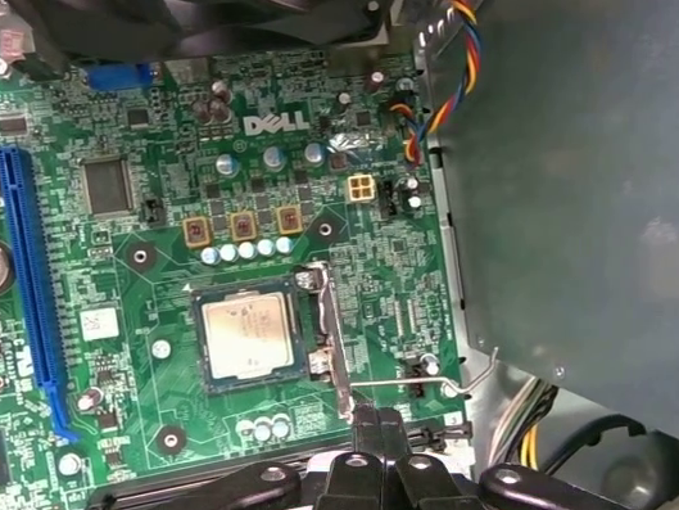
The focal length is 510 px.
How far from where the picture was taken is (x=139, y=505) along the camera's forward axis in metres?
0.199

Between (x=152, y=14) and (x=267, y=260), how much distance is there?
0.099 metres

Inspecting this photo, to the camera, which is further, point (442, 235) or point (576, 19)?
point (442, 235)

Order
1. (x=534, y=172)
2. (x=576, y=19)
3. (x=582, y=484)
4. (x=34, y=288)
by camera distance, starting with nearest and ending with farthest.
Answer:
1. (x=576, y=19)
2. (x=534, y=172)
3. (x=34, y=288)
4. (x=582, y=484)

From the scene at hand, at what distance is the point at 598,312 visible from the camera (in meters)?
0.134

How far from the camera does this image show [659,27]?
3.96 inches

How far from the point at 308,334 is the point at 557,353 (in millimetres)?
99

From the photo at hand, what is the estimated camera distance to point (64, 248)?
203 millimetres

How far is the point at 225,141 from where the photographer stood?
0.694 ft

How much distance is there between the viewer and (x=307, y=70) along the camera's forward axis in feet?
0.710

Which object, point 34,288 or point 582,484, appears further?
point 582,484

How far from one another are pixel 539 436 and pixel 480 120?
15.3cm

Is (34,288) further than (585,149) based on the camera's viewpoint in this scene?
Yes

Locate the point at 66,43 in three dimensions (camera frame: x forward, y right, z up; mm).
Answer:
(138, -73, 57)

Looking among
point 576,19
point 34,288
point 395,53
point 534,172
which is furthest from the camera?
point 395,53

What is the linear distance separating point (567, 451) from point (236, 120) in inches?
8.52

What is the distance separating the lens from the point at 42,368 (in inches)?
7.55

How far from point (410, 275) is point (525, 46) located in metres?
0.103

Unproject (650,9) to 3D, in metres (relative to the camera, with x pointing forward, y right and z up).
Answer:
(0.102, 0.064, 0.050)

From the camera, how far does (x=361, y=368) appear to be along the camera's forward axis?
218 millimetres

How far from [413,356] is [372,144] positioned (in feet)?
0.307

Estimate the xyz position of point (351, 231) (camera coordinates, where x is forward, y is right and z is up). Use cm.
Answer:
(21.8, 0.5, 1.0)

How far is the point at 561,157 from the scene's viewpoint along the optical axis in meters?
0.141
